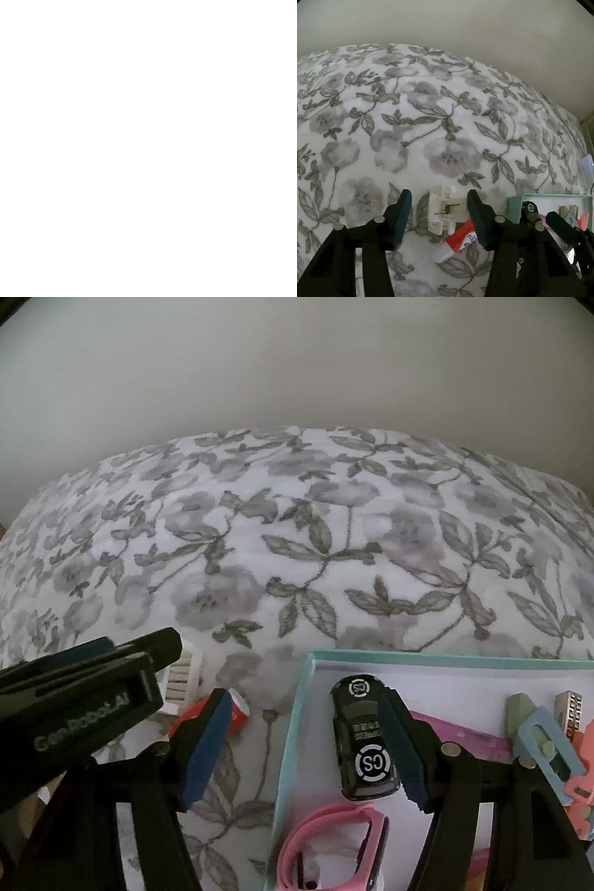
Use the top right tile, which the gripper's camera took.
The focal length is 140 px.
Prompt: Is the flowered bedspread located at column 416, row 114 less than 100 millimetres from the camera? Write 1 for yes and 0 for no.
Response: 0

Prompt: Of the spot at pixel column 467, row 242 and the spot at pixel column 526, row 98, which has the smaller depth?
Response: spot at pixel column 467, row 242

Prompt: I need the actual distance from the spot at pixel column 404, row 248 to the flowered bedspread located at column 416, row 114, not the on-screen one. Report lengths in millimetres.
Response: 178

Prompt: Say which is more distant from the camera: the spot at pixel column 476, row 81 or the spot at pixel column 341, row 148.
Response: spot at pixel column 476, row 81

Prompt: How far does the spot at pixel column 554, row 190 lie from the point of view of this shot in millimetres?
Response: 199

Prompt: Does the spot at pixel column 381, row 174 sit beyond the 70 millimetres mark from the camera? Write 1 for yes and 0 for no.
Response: 1

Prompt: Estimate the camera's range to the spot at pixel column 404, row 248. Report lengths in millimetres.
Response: 124

